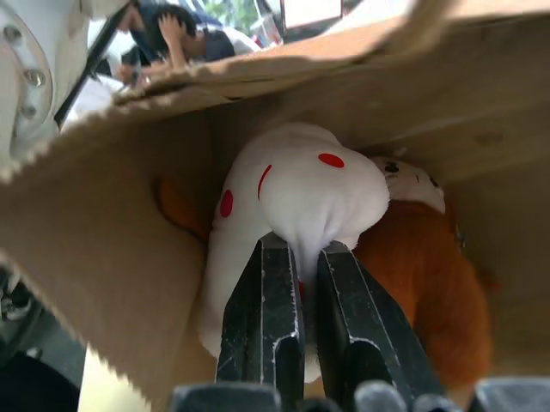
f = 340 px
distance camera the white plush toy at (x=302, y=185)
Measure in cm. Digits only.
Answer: 8.6
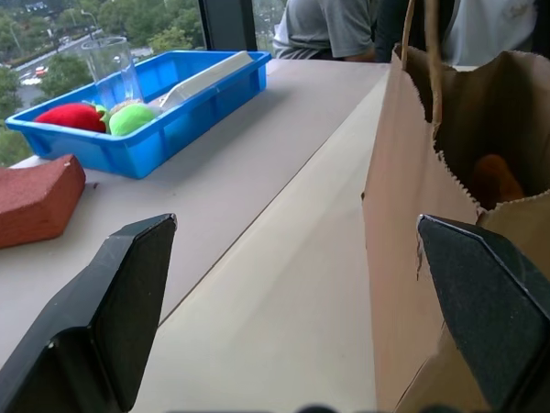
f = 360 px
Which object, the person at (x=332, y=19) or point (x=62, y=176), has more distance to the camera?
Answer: person at (x=332, y=19)
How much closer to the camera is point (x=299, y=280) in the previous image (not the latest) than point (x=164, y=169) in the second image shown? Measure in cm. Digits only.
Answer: 37.4
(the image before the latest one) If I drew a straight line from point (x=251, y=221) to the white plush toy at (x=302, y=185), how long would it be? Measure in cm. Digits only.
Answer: 2.5
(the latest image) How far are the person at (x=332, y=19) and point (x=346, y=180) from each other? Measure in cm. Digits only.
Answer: 79.1
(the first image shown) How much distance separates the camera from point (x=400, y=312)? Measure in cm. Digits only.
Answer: 6.5
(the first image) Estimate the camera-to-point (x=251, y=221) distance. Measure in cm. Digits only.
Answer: 10.4
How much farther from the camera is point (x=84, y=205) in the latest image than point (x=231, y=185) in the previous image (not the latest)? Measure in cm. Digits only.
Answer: 28.0
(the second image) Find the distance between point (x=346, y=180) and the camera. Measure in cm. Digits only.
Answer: 38.6
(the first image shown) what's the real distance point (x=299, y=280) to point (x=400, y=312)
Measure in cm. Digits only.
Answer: 2.4
